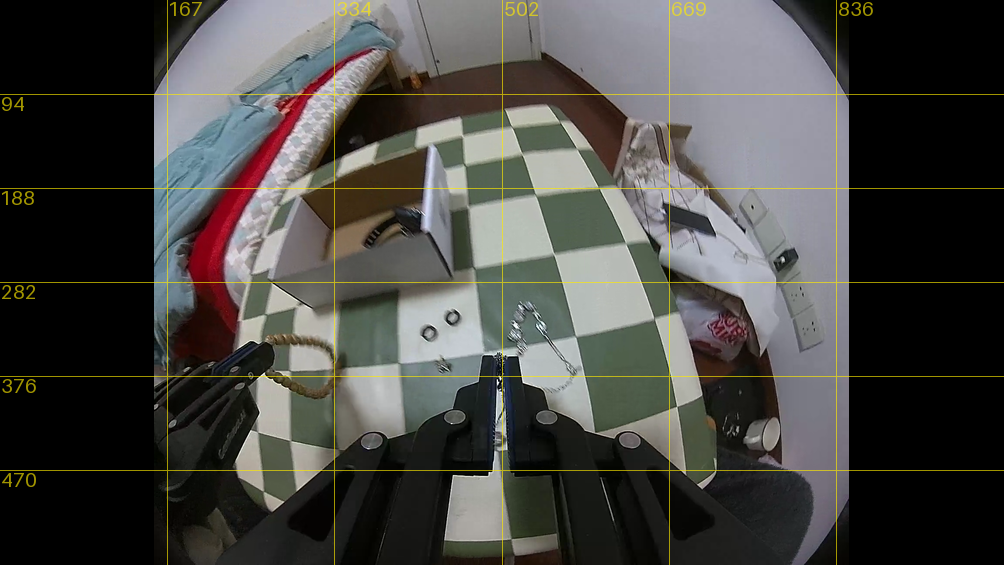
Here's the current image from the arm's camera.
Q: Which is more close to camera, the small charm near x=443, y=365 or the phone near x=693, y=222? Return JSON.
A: {"answer": "small charm"}
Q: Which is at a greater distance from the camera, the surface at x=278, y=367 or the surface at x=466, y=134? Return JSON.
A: {"answer": "surface at x=466, y=134"}
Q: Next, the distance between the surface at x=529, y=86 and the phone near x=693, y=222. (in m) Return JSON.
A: {"answer_m": 1.383}
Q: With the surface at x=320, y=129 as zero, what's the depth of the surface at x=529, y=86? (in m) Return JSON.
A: {"answer_m": 0.727}
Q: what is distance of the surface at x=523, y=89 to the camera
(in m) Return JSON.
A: {"answer_m": 1.255}
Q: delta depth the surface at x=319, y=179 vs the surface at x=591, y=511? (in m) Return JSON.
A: {"answer_m": 0.323}
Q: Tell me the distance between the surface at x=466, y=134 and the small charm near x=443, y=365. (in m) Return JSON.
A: {"answer_m": 0.325}
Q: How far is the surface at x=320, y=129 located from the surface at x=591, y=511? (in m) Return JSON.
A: {"answer_m": 0.927}
